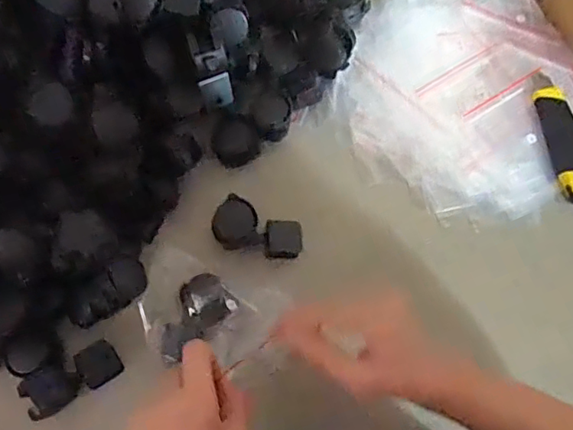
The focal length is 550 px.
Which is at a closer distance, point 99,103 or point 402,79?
point 99,103

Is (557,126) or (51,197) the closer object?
(51,197)

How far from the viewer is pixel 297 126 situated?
0.603m

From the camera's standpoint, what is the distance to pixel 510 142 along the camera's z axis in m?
0.608

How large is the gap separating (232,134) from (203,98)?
0.046 meters

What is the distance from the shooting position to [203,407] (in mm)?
389

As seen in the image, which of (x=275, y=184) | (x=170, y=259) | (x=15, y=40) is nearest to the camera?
(x=15, y=40)

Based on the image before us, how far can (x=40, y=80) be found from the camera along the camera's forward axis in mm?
455

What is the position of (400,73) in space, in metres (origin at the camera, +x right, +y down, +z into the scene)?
(0.123, -0.154, 0.635)

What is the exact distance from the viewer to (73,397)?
46.5cm

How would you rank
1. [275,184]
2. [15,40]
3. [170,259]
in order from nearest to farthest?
1. [15,40]
2. [170,259]
3. [275,184]

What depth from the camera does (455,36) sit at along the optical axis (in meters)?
0.660

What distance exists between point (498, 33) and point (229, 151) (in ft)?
1.104

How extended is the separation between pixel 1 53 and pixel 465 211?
0.453 metres

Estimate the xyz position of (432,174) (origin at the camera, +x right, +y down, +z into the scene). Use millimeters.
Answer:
(149, -40, 588)

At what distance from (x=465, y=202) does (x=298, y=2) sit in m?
0.269

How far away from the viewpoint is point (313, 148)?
597mm

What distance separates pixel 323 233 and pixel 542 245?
0.219 m

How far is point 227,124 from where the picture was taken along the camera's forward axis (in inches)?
22.49

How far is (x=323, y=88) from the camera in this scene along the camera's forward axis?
61.2cm

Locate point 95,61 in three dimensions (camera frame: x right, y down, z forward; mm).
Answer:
(-169, -134, 484)

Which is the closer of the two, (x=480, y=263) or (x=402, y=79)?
(x=480, y=263)

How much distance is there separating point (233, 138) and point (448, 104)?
238mm
